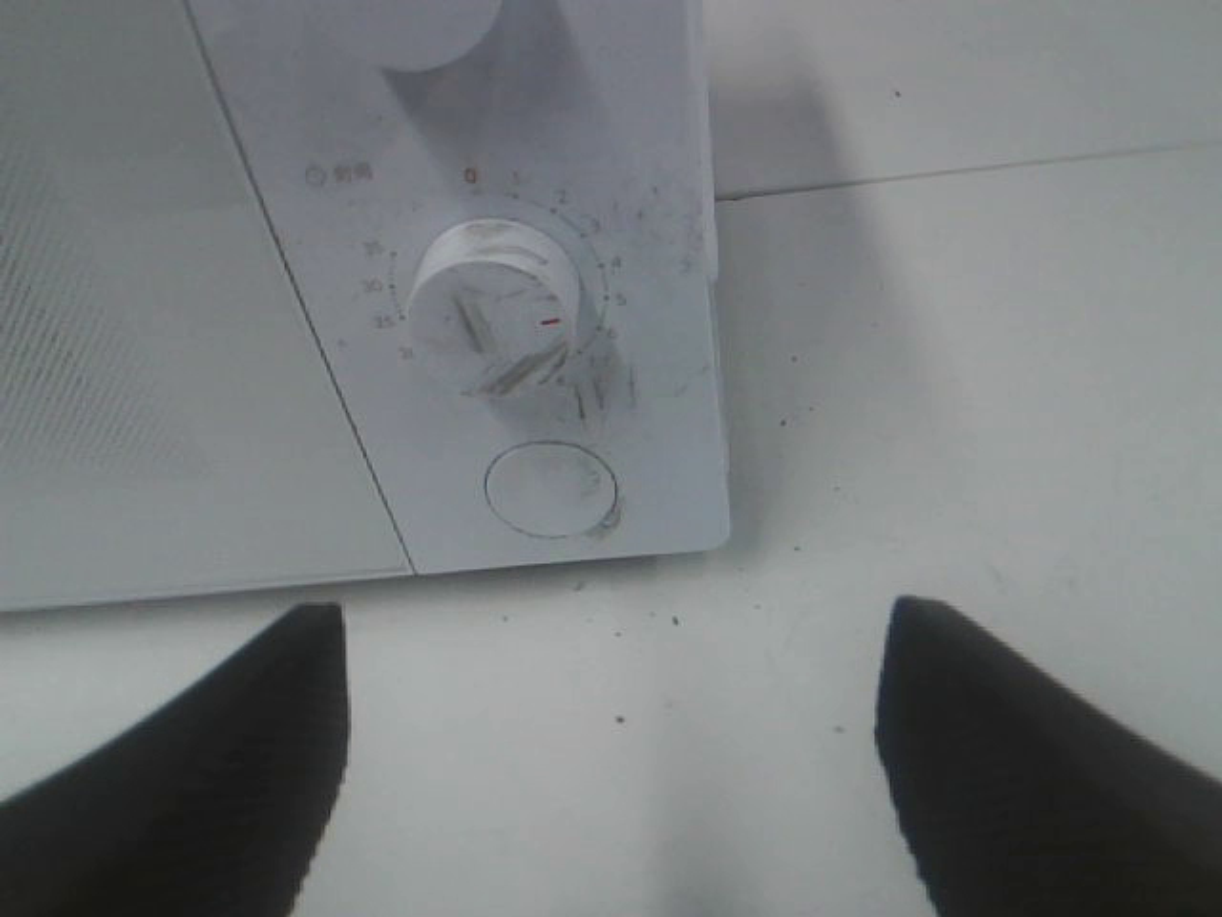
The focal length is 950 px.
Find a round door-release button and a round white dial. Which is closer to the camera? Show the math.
Round door-release button: pixel (548, 488), depth: about 25.6 cm
Round white dial: pixel (493, 304), depth: about 19.9 cm
Compare the depths: 19.9 < 25.6
Closer: round white dial
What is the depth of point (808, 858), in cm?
21.8
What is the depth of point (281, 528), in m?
0.271
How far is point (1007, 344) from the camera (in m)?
0.354
